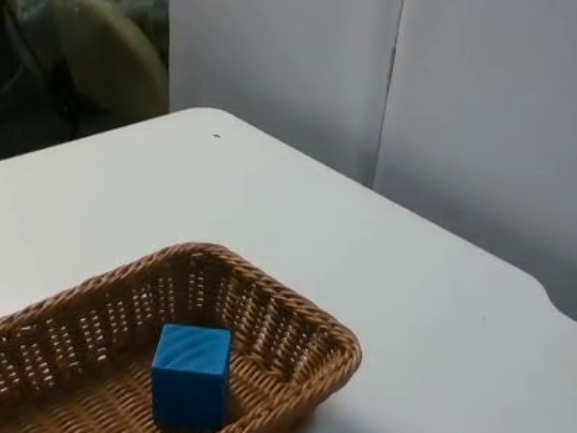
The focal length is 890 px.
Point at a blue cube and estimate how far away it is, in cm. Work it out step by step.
Location: (190, 359)
Opposite edges: (186, 427), (194, 326)
Span in the image = √((194 − 186)² + (427 − 326)²) = 101 px
Physical span ≈ 7.1 cm
Depth = focal length × physical span ÷ span in the image = 890 × 7.1 ÷ 101 = 62.6 cm
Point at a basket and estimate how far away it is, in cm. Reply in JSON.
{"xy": [22, 414], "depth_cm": 64.2}
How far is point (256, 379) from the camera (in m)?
0.684
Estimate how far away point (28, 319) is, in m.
0.636
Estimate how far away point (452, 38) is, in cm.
87.7
